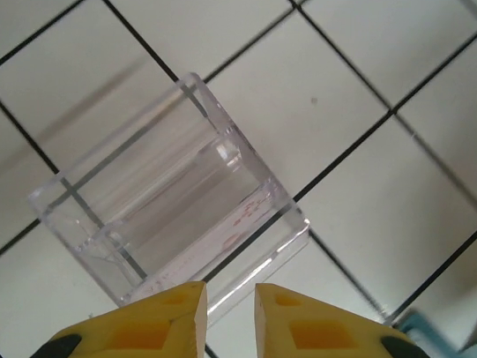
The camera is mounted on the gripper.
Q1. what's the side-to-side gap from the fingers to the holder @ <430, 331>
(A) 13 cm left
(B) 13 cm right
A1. B

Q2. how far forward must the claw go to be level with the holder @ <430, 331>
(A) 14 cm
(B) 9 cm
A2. B

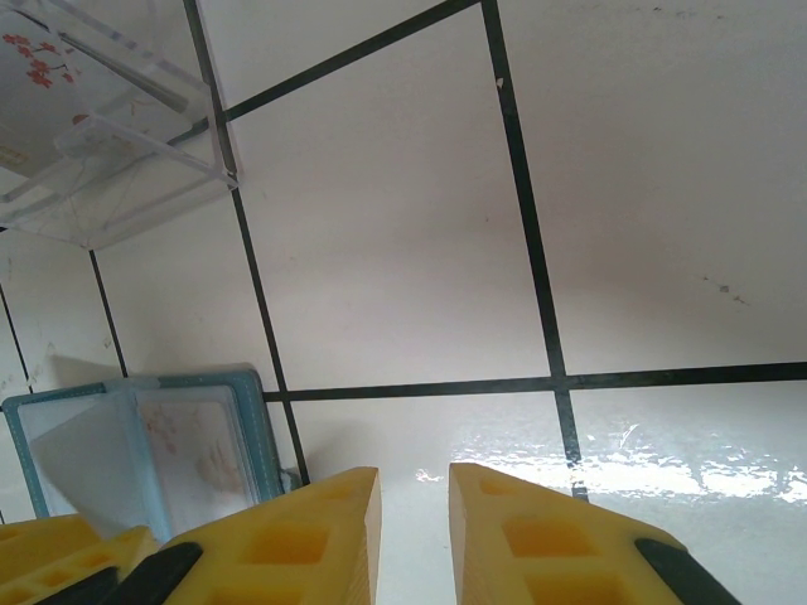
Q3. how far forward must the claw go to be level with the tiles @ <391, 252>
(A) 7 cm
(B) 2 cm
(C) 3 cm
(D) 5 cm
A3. A

